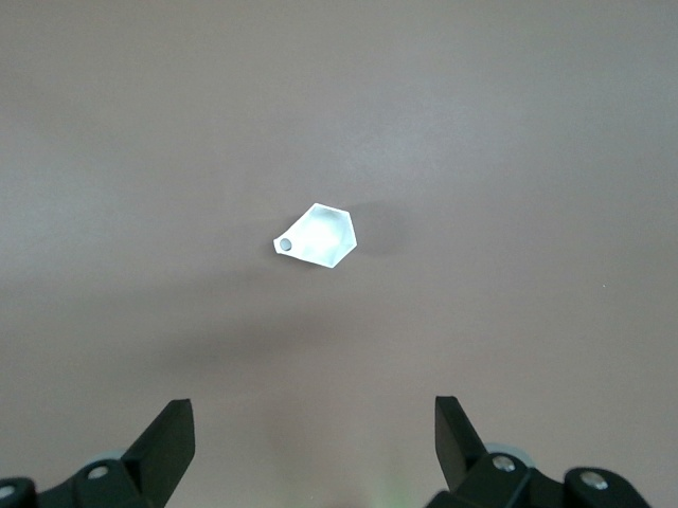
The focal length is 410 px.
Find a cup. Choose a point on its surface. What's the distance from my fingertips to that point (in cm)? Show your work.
Where the fingertips would meet: at (314, 404), depth ≈ 16.4 cm
Cup: at (318, 237), depth ≈ 58.5 cm
Forward = object depth − fingertip depth = 58.5 − 16.4 = 42.1 cm
Right of the fingertips ≈ -2.2 cm
Down from the fingertips ≈ -8.5 cm
Total distance = √(forward² + right² + down²) = √(42.1² + (-2.2)² + (-8.5)²) = 43.0 cm
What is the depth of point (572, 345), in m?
0.655
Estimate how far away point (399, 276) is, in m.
0.641
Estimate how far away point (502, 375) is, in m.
0.663
